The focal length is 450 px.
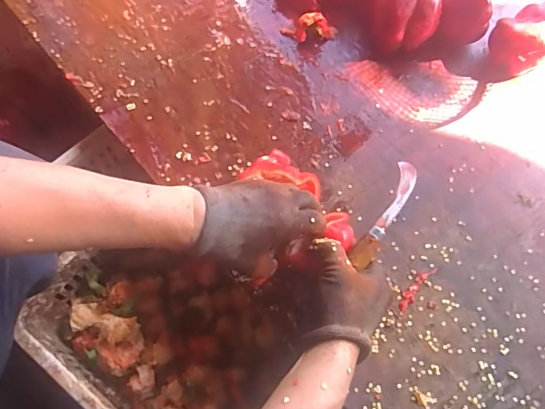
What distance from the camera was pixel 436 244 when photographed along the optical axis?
529 mm

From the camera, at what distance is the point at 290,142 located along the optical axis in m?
0.583

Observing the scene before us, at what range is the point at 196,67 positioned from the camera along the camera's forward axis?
2.072 ft

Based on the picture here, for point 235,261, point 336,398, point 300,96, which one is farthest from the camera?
point 300,96

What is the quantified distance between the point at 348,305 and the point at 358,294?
1.8 cm

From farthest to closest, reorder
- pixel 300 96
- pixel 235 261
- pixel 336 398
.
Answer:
pixel 300 96 > pixel 235 261 > pixel 336 398

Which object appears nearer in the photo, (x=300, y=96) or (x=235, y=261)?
(x=235, y=261)

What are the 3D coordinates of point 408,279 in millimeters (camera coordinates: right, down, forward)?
(155, 86, 512)

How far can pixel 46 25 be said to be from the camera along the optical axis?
67.0 centimetres

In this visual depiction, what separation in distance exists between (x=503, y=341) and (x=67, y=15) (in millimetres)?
731

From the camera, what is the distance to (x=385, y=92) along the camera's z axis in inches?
24.30

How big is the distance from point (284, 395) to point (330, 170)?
28.8 cm

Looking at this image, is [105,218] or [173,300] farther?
[173,300]

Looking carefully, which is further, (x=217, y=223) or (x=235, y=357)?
(x=235, y=357)

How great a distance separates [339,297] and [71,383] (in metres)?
0.345

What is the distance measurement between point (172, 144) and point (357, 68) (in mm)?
281

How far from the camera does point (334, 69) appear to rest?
24.96 inches

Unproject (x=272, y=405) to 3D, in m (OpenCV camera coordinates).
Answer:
(0.000, 0.164, 0.369)

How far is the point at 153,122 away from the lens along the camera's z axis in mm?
601

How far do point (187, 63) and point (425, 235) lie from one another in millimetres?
396

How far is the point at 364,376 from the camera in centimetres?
46.9

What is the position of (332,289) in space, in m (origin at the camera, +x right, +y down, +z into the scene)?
(0.055, 0.079, 0.419)

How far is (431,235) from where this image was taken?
534 mm
